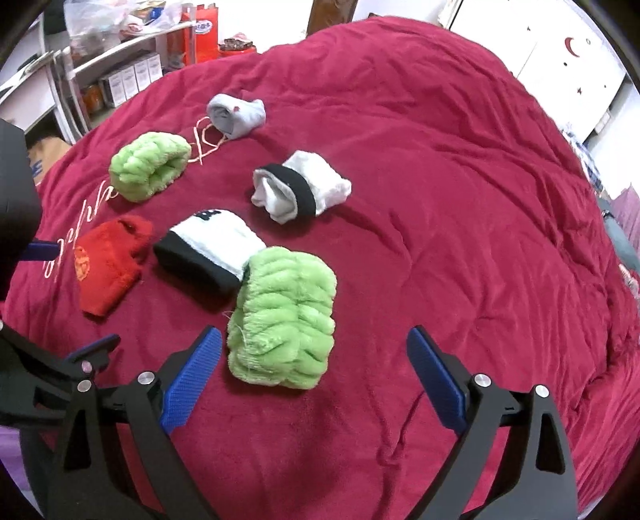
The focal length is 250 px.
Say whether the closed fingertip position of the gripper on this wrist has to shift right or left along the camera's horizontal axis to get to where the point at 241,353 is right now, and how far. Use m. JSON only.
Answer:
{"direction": "left", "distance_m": 0.043}

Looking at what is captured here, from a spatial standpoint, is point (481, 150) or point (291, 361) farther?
point (481, 150)

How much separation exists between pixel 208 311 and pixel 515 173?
1.760 feet

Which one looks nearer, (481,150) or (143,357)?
(143,357)

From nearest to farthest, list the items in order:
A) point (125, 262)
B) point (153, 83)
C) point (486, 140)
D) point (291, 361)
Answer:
point (291, 361) < point (125, 262) < point (153, 83) < point (486, 140)

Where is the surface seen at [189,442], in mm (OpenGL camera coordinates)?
(-89, -128, -123)

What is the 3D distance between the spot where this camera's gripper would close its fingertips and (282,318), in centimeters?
2.1

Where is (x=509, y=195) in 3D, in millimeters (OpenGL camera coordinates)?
(341, 119, -320)

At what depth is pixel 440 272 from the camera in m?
0.232

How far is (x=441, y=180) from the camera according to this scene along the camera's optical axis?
304 mm

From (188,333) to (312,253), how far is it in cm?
12.2

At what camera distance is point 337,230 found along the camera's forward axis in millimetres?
230

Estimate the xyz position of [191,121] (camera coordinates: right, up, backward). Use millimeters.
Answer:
(-173, 197, -270)

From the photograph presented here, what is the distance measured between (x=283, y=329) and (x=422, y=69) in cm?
53.4

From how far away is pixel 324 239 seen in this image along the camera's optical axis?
0.222 metres

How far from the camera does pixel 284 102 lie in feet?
1.058

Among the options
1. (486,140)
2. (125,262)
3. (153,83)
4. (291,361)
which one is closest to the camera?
(291,361)

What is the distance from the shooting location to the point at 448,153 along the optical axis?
352 mm

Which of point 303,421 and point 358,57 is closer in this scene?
point 303,421

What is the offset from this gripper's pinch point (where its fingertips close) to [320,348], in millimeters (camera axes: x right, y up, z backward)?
(2, -14, -8)

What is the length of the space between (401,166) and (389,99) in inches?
8.00

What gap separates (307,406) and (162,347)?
0.115m

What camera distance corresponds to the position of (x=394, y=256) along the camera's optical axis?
0.229 meters

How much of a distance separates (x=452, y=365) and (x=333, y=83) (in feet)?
1.529

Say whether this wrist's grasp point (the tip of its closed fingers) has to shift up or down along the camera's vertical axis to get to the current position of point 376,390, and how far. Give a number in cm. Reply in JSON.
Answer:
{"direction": "down", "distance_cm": 6.2}

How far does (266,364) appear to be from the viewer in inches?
4.97

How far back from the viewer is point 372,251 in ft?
0.744
